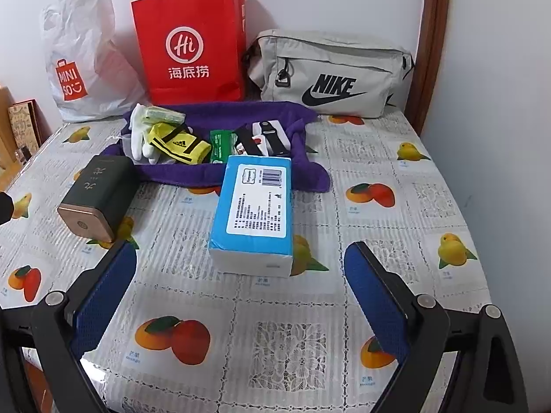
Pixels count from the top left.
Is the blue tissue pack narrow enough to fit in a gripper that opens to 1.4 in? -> no
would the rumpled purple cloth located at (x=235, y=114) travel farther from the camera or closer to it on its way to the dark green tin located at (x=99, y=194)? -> closer
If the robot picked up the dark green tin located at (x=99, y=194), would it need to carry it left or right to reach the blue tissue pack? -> right
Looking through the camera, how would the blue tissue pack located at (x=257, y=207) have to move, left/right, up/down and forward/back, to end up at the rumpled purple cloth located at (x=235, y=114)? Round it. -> left: 1 in, up: 6 in, forward: 10 in
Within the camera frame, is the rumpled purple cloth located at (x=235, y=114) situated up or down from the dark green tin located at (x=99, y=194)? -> up
